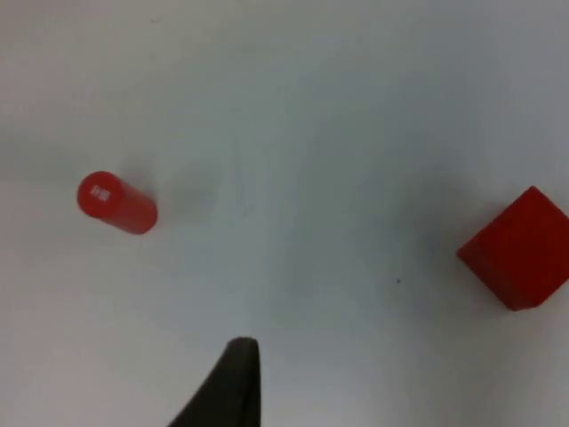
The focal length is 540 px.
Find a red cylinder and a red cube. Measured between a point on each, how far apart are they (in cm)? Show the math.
Red cylinder: pixel (116, 202), depth ≈ 32.7 cm
Red cube: pixel (520, 250), depth ≈ 30.1 cm
Offset in the image plane ≈ 23.3 cm
Depth offset = 32.7 - 30.1 = 2.6 cm
Straight-line distance = √(offset in the image plane² + depth offset²) = √(23.3² + 2.6²) = 23.4 cm
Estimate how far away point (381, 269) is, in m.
0.358
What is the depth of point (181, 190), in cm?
38.8
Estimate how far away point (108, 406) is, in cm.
36.1
